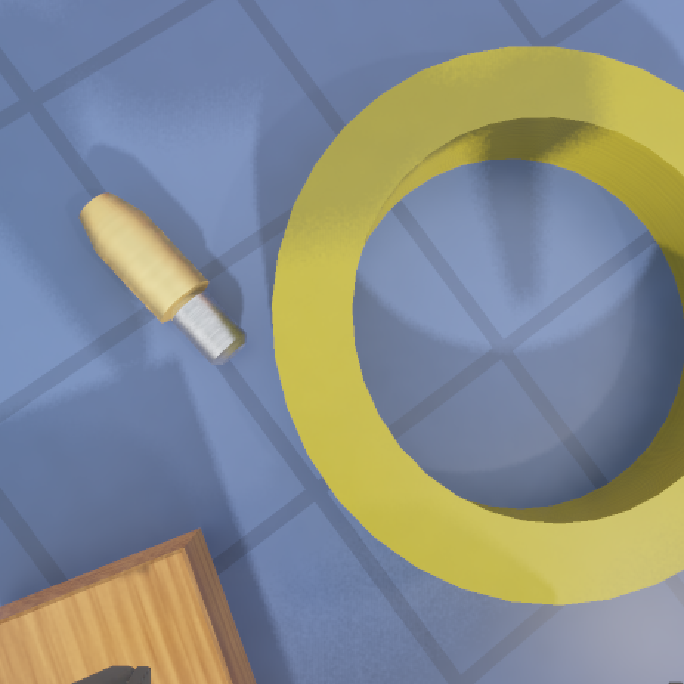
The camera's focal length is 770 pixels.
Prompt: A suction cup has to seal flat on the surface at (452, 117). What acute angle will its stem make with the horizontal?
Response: 90 deg

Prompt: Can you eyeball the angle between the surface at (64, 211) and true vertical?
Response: 90 deg

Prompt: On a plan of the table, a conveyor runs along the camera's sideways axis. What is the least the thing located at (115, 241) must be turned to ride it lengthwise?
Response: 47 deg

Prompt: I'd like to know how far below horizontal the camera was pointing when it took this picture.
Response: 83 deg

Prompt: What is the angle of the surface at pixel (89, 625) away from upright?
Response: 90 deg

